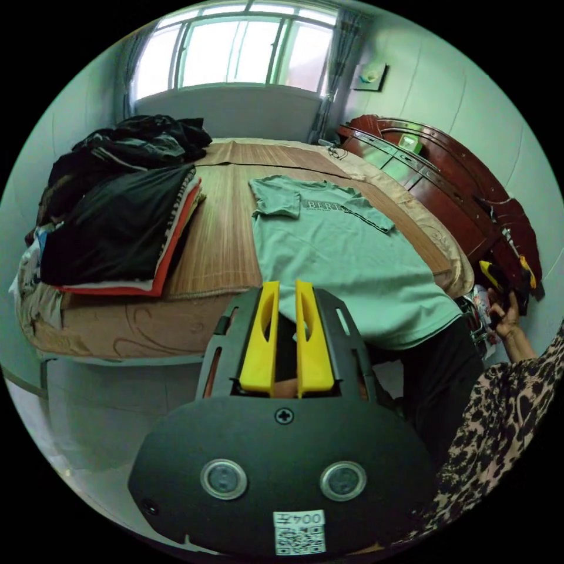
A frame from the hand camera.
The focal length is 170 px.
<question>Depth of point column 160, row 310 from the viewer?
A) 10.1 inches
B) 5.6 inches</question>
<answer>A</answer>
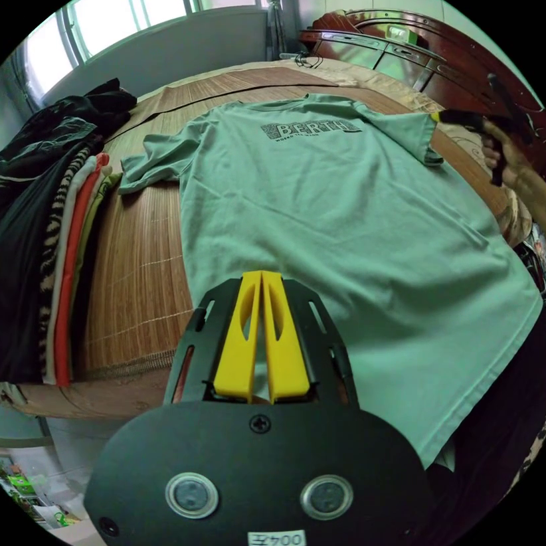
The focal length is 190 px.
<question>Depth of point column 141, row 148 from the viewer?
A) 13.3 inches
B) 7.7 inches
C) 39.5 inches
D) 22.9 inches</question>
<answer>A</answer>
